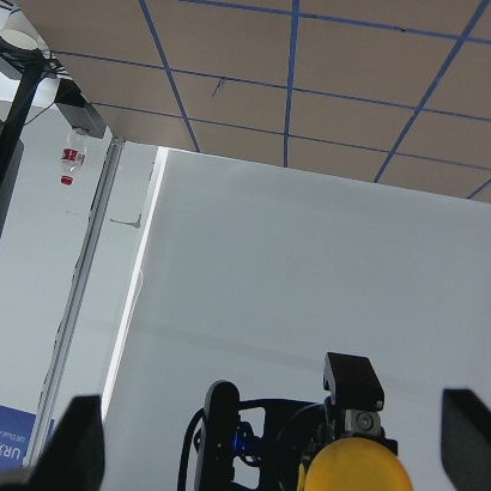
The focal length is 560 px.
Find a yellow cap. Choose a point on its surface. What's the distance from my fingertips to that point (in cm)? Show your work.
Where the fingertips would meet: pixel (268, 404), depth ≈ 16.0 cm
Yellow cap: pixel (353, 464), depth ≈ 26.8 cm
Forward = object depth − fingertip depth = 26.8 − 16.0 = 10.8 cm
Right of the fingertips ≈ 4.9 cm
Down from the fingertips ≈ 6.8 cm
Total distance = √(forward² + right² + down²) = √(10.8² + 4.9² + 6.8²) = 13.7 cm
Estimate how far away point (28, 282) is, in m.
2.61
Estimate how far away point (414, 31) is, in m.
0.80
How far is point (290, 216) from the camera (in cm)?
263.7
